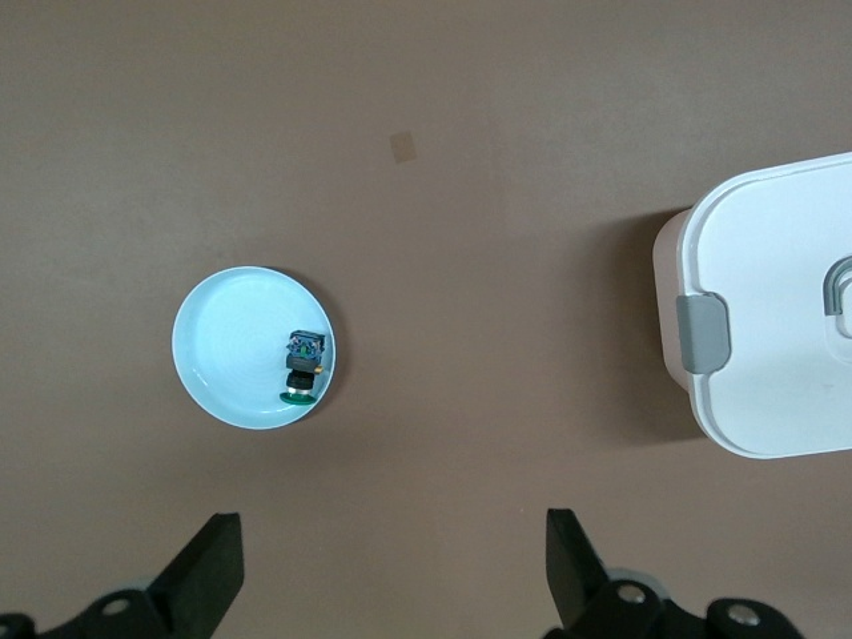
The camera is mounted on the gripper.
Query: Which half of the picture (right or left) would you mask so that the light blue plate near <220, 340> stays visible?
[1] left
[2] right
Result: 2
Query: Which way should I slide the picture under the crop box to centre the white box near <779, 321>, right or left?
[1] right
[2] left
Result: 2
